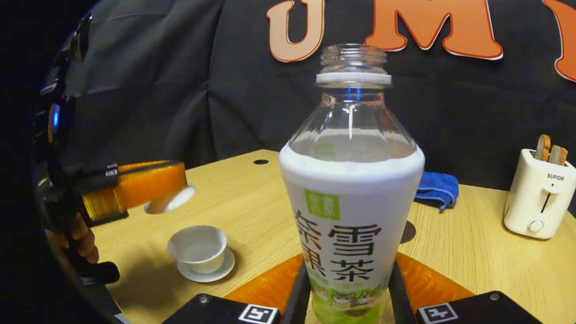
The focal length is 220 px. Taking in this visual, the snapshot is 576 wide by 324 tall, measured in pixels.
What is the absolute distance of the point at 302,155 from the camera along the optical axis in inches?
3.02

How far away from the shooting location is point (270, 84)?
2.360ft

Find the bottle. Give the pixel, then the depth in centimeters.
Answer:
(352, 196), 6.8 centimeters

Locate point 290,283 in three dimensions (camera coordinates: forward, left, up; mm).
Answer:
(107, 4, -79)

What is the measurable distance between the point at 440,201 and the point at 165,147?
105.6cm

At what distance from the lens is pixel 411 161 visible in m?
0.067

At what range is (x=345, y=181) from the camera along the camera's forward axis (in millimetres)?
66

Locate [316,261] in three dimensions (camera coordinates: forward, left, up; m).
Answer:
(0.094, -0.011, -0.054)

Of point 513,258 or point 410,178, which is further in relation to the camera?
point 513,258

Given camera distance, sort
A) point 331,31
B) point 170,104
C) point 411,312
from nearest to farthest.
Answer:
point 411,312
point 331,31
point 170,104

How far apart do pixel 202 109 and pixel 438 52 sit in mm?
886

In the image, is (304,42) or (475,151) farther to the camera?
(304,42)

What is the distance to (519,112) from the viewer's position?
0.250 metres

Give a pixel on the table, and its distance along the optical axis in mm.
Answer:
(507, 269), 146 mm

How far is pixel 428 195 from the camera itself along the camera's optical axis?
0.375 meters

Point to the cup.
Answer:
[197, 246]

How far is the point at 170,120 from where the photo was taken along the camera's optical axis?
0.828 meters

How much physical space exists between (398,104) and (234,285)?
546 mm

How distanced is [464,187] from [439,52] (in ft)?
1.297

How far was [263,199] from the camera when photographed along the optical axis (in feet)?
1.664
